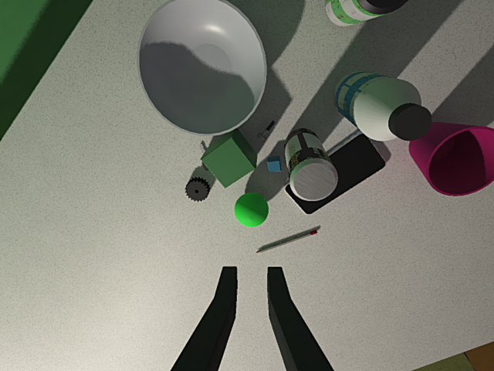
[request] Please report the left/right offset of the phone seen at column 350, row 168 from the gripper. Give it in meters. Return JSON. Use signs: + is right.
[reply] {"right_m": 0.153}
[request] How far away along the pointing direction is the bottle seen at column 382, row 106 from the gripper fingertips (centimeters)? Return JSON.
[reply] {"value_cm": 16.2}
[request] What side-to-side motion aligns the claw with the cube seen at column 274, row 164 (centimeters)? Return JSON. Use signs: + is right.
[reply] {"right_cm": 3.5}
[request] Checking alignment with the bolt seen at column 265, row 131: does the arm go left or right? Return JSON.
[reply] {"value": "right"}
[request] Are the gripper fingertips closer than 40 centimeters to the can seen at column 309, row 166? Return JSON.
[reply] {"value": true}
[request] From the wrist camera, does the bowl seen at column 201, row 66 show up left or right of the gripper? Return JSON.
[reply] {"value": "left"}
